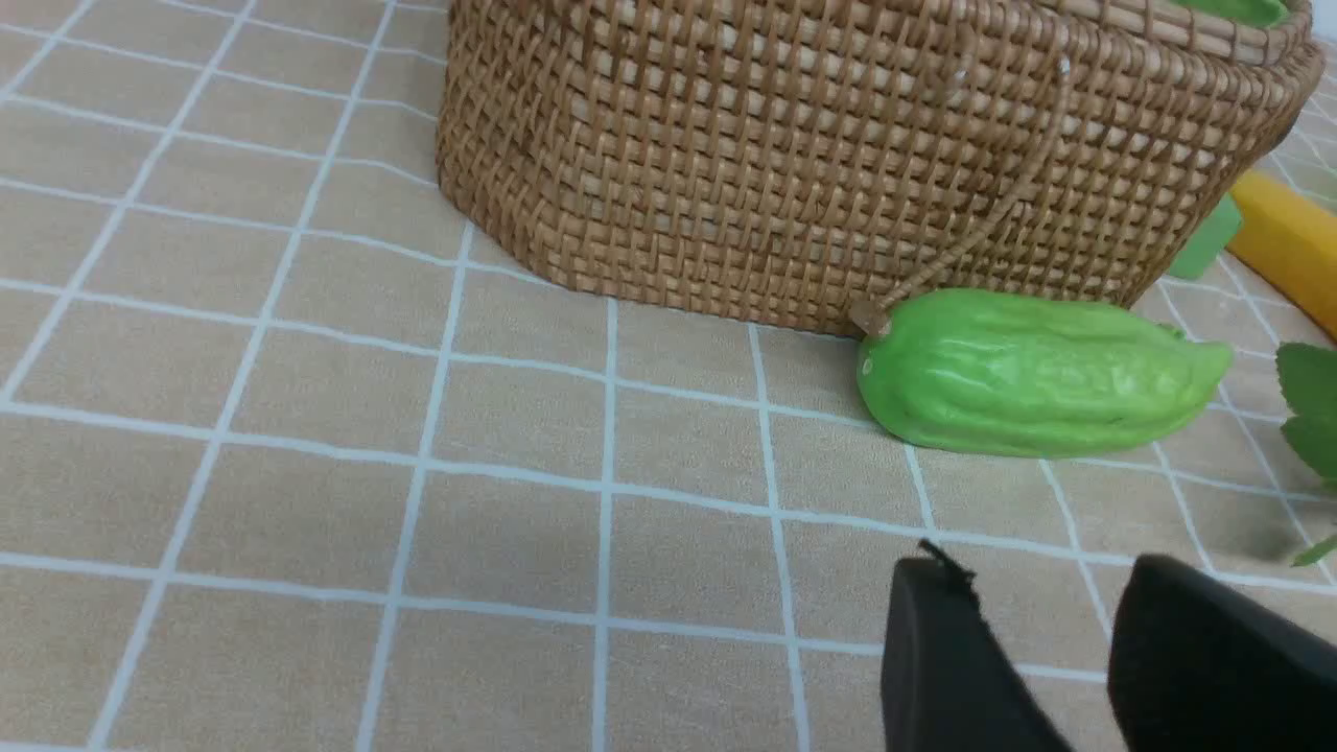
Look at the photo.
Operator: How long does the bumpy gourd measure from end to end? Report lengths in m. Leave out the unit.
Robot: 0.113
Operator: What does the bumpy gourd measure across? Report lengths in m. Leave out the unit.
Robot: 0.047
